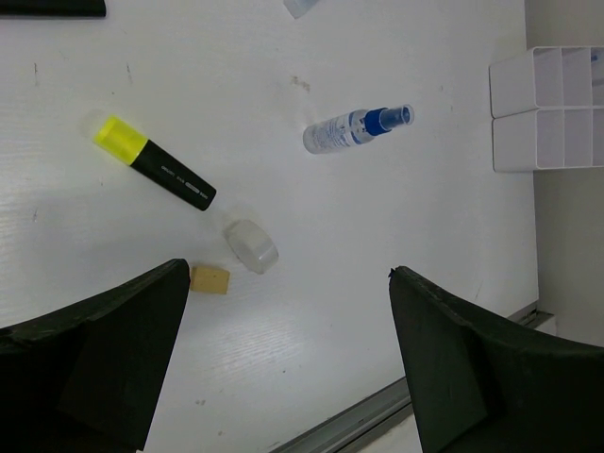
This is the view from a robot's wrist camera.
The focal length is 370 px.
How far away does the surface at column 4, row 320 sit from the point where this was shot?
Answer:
25.9 centimeters
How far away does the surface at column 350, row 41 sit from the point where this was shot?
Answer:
44.2 centimeters
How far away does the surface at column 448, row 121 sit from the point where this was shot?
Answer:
56.1 centimeters
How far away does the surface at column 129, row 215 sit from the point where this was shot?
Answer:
30.5 centimeters
